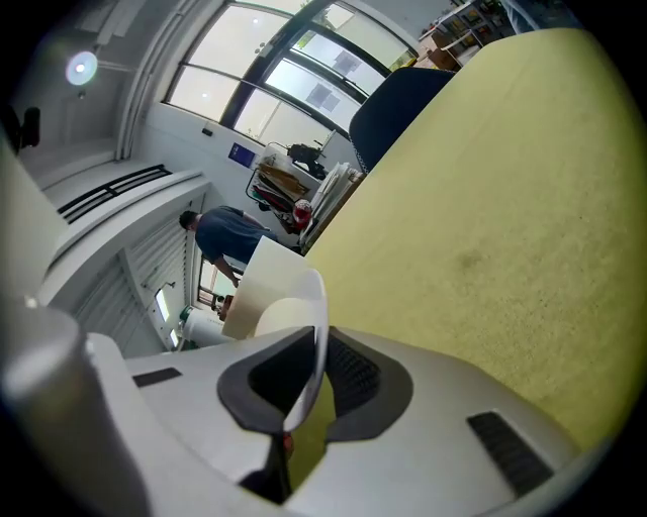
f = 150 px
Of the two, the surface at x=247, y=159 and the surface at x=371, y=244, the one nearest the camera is the surface at x=371, y=244.
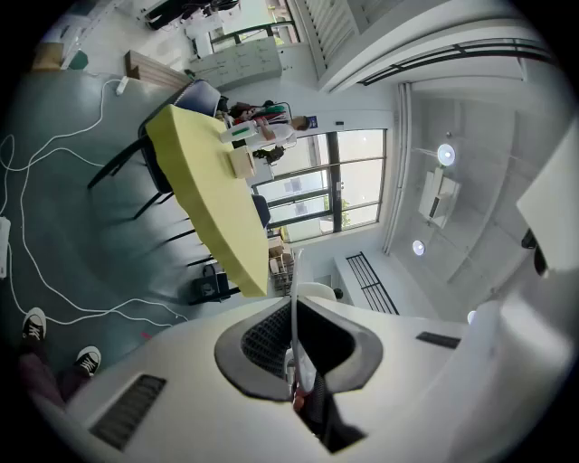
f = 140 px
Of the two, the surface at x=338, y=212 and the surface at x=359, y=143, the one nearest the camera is the surface at x=359, y=143.
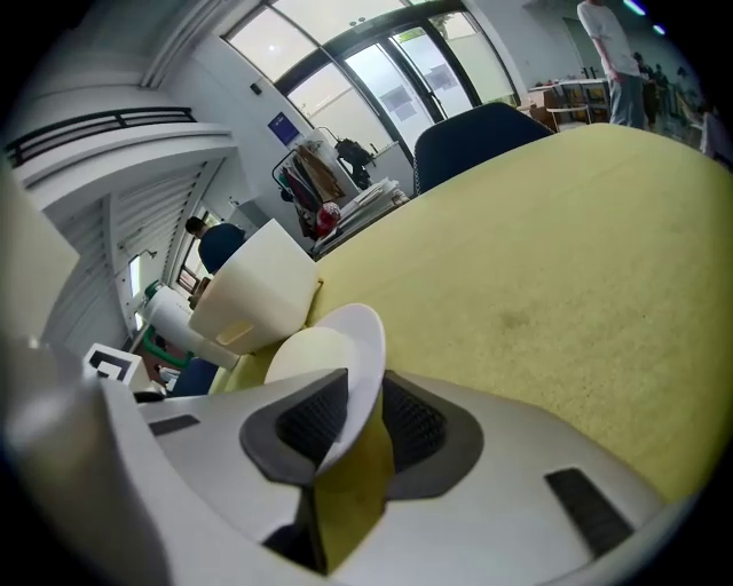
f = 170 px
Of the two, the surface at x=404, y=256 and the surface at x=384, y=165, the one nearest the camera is the surface at x=404, y=256.
